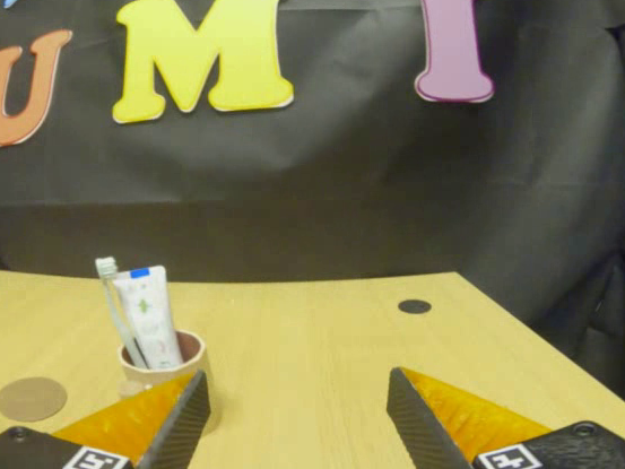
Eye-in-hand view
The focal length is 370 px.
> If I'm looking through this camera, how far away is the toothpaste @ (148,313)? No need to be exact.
28 cm
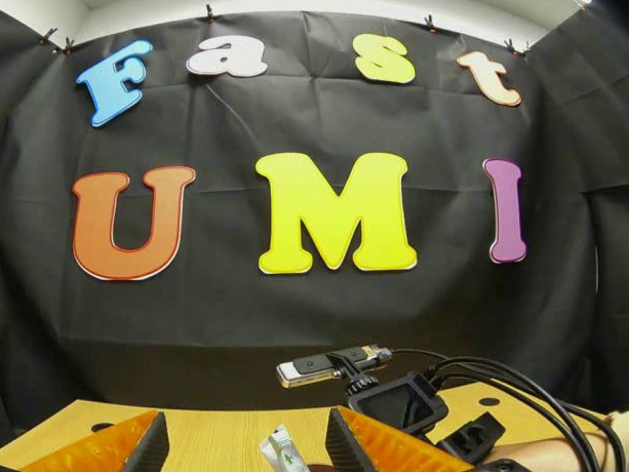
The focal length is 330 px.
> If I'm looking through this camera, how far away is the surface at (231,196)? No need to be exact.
66 cm
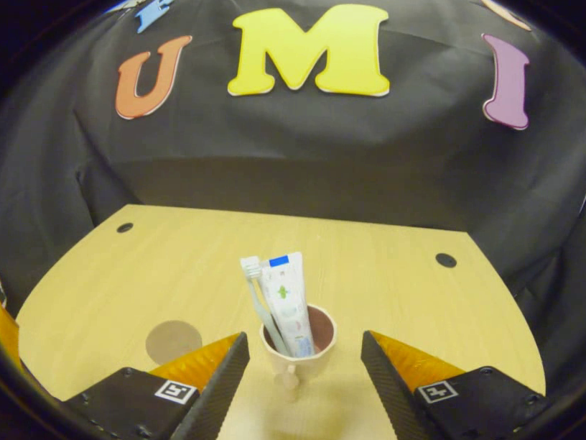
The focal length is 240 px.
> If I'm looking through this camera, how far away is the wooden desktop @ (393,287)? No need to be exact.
38 cm
